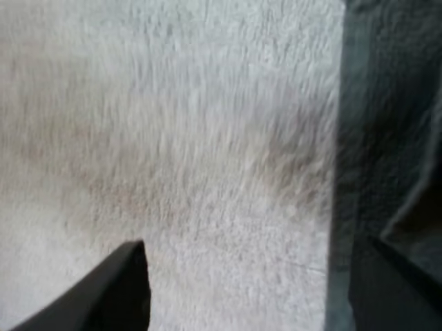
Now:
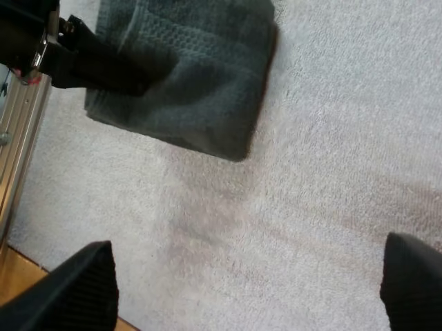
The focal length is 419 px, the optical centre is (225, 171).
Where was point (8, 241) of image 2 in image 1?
out of view
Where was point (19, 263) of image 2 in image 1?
out of view
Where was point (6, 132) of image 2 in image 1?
out of view
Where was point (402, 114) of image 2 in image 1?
out of view
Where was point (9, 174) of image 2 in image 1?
out of view
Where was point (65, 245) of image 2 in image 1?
[9, 308]
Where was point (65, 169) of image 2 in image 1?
out of view
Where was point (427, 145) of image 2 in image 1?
out of view
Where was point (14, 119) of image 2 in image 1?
out of view
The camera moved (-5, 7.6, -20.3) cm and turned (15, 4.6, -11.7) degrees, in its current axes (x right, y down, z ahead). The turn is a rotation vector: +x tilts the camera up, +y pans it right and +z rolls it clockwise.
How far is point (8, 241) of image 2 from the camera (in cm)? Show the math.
In image 1: out of view, so can't triangulate
Estimated depth ≈ 58.1 cm
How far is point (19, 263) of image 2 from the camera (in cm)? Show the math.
In image 1: out of view, so can't triangulate
Estimated depth ≈ 56.2 cm
